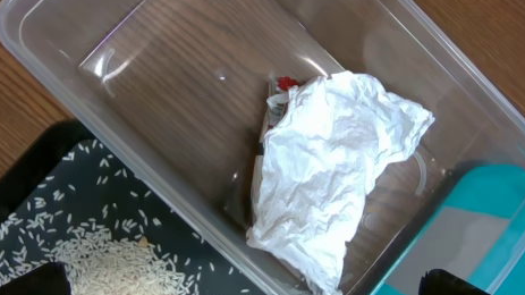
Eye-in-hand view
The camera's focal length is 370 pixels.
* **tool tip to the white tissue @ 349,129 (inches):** 8.0
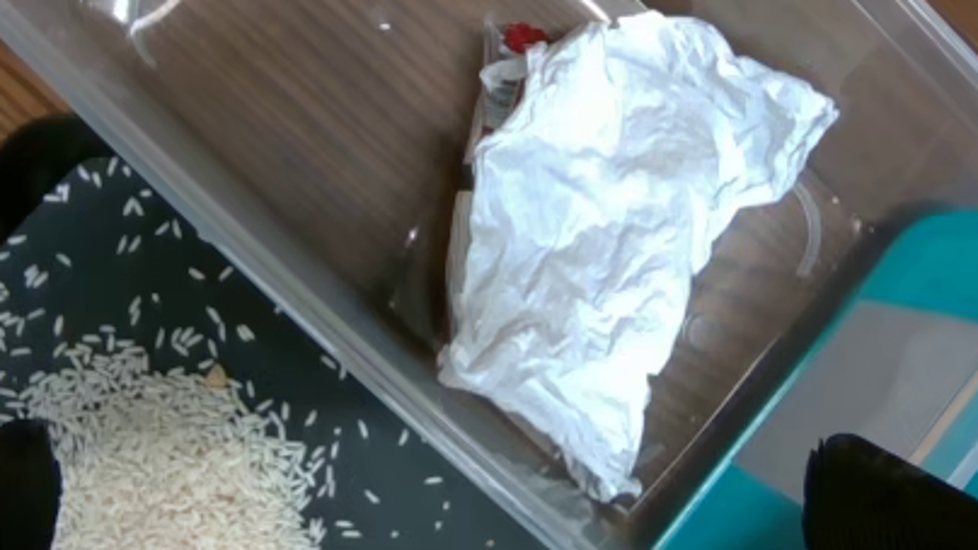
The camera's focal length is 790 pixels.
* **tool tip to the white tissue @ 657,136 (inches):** 8.0
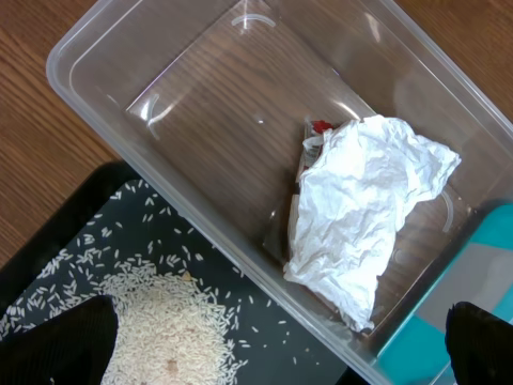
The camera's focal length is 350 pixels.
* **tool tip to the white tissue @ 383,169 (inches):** 8.1
